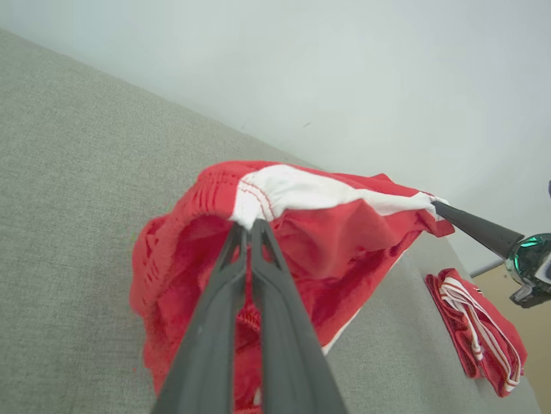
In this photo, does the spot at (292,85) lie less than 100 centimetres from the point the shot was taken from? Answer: Yep.
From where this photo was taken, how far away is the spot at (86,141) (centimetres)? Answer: Approximately 22.0 centimetres.
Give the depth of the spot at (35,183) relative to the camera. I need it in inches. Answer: Approximately 6.9 inches.
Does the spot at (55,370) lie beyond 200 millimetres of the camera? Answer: Nope.
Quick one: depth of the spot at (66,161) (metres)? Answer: Approximately 0.199 metres.
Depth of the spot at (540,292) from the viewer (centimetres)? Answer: Approximately 26.0 centimetres.
